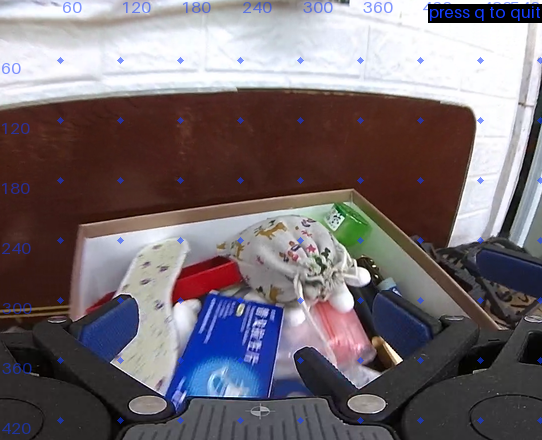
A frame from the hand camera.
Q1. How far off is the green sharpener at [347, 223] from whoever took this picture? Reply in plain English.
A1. Close to 14.9 inches.

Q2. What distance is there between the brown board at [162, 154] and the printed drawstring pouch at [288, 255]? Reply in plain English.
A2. ~6.3 inches

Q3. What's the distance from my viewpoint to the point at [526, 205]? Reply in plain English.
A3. The point at [526, 205] sits about 27.4 inches away.

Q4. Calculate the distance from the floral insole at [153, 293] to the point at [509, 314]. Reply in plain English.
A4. Around 16.8 inches.

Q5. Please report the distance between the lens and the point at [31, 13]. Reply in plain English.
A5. Estimated at 9.4 inches.

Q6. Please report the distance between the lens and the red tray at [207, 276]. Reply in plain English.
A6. Depth: 11.7 inches.

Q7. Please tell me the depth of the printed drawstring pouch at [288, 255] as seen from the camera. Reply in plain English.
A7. That's 10.2 inches.

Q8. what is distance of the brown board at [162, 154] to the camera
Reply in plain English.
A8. It's 13.2 inches away.

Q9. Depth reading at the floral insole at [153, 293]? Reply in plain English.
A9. 10.9 inches.

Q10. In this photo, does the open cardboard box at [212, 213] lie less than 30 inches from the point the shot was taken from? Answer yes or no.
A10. yes

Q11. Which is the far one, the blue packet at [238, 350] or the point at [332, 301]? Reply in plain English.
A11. The point at [332, 301] is farther.

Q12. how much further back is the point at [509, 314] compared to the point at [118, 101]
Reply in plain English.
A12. 4.1 inches behind.

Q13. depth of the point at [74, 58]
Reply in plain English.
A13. The depth is 11.2 inches.

